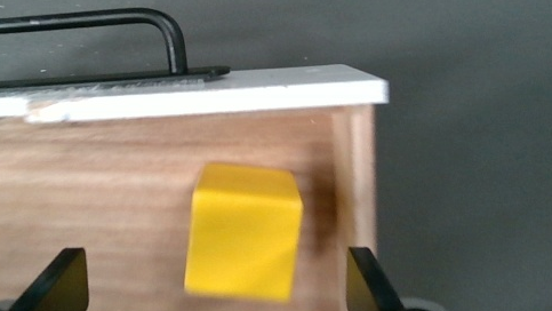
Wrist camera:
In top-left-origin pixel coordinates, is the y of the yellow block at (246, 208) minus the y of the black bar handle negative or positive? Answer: positive
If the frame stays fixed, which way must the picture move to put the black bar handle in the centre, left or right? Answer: right
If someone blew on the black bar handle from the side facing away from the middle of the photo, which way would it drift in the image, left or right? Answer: right
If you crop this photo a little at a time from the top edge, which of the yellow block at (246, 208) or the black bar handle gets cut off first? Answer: the black bar handle
